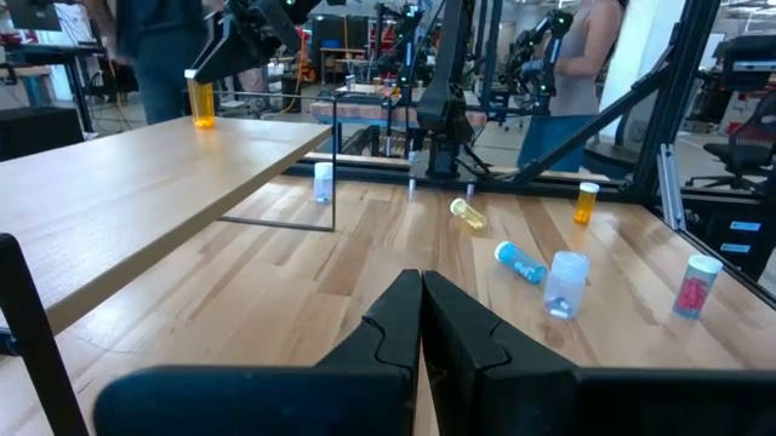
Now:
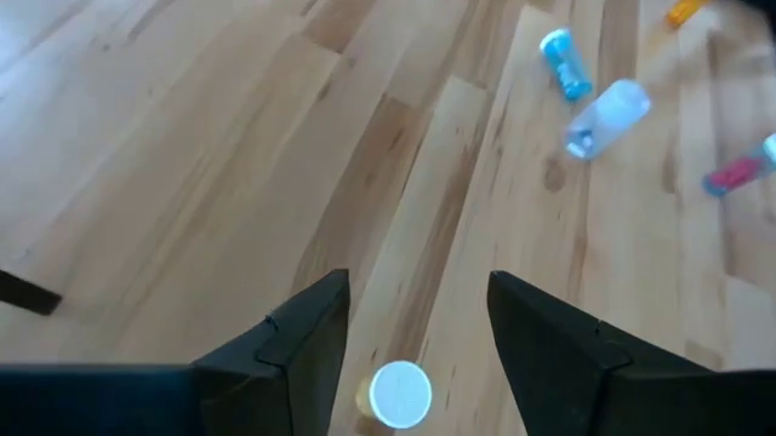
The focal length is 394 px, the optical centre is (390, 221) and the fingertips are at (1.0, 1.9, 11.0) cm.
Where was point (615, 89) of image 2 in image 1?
[558, 256]
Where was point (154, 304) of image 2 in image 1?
out of view
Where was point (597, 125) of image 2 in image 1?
[561, 287]
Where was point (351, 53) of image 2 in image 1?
[357, 294]
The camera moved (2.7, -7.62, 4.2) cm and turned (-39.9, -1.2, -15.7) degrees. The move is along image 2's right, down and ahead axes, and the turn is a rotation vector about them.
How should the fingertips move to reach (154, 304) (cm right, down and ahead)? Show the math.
Same point in image 1: out of view, so can't triangulate
Depth ≈ 21.6 cm
Right of the camera ≈ -13.1 cm
Down from the camera ≈ 4.6 cm
From the fingertips = (right, down, depth) − fingertips = (-13.1, 4.6, 21.6) − (1.0, 1.9, 11.0) = (-14.1, 2.7, 10.6) cm
Between the fingers? no
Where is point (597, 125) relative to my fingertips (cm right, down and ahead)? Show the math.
Same point in image 1: (561, 287)
Lens distortion: small
Without the rotation = (561, 287) rotated by (39.9, 1.2, 15.7) degrees = (602, 49)
Parallax in y = 49 − 125 = -76 px
Pixels from centre = 49 − 221 = -172 px
Depth = (focal length × move down − pixels from centre × move ahead) / parallax = (394 × (-7.62) − (-172) × 4.2) / (-76) = (-3002.28 − (-722.4)) / (-76) = -2279.88 / (-76) = 30.0 cm
Right of the camera ≈ 15.9 cm
Down from the camera ≈ -7.4 cm
From the fingertips = (right, down, depth) − fingertips = (15.9, -7.4, 30.0) − (1.0, 1.9, 11.0) = (14.9, -9.3, 19.0) cm
Between the fingers? no
